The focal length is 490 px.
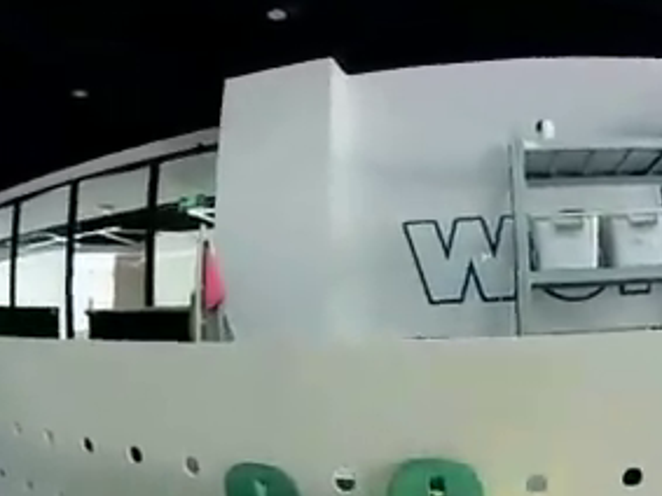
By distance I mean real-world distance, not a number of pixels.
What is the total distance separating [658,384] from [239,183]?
9.256 ft

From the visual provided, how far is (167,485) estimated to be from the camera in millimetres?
143

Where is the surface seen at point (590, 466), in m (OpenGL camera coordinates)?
(0.063, -0.055, -0.102)

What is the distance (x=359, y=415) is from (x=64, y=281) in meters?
4.609

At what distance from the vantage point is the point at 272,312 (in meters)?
2.649

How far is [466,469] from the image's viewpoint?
0.368 feet

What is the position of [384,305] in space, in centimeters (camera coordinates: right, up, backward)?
(29.1, -31.2, -267.2)

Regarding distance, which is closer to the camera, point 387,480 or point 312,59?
point 387,480

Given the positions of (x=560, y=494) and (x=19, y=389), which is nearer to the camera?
(x=560, y=494)

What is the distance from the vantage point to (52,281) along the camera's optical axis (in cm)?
417.4

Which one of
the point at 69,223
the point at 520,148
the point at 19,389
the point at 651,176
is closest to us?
the point at 19,389

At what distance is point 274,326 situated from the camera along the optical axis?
2635 mm

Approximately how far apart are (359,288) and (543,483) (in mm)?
2630

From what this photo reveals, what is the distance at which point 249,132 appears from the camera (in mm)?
2852

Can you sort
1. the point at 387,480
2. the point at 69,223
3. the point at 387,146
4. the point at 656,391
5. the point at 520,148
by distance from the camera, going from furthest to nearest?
the point at 69,223, the point at 387,146, the point at 520,148, the point at 387,480, the point at 656,391

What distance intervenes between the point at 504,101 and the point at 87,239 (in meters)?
3.603

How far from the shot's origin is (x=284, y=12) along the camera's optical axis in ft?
8.009

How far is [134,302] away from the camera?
386.4 centimetres

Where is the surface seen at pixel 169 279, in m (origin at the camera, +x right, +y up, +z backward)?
(-1.294, -0.228, -3.801)

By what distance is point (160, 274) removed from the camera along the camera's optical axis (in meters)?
3.836

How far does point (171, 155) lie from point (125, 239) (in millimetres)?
852

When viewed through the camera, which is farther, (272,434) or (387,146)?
(387,146)

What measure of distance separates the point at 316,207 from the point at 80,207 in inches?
107.86
